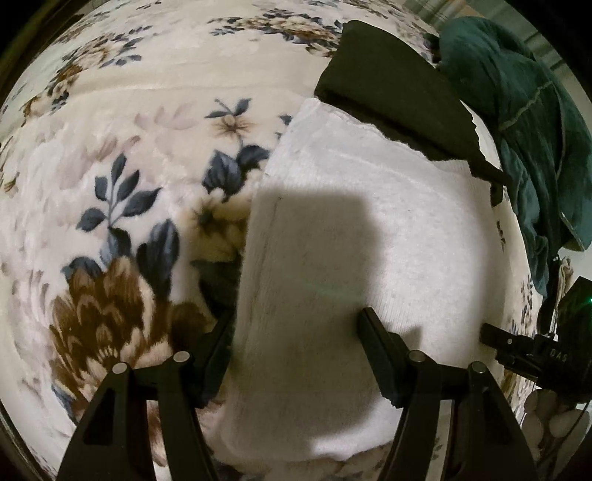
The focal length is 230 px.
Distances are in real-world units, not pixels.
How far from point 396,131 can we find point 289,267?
202 mm

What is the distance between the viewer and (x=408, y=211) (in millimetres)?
164

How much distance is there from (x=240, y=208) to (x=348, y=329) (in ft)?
0.37

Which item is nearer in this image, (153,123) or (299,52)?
(153,123)

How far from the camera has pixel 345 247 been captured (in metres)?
0.14

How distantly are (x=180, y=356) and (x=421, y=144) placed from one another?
0.29 metres

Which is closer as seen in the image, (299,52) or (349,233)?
(349,233)

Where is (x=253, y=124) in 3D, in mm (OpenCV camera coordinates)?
(-44, -113, 183)

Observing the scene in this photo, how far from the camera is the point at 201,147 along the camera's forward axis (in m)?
0.16

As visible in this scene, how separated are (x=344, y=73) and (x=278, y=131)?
4.85 inches

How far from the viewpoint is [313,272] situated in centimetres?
13.5

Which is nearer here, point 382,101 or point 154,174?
point 154,174

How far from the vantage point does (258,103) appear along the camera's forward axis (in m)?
0.19

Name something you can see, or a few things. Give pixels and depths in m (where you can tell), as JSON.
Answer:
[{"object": "dark garment", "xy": [389, 93], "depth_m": 0.211}, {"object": "white garment", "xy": [352, 241], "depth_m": 0.147}, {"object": "floral blanket", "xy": [122, 167]}]

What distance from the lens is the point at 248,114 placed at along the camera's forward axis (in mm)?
184

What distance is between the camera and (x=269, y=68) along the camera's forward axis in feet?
0.66

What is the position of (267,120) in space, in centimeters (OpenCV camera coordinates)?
(-3.1, -11.8, 18.7)

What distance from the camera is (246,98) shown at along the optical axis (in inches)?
7.32
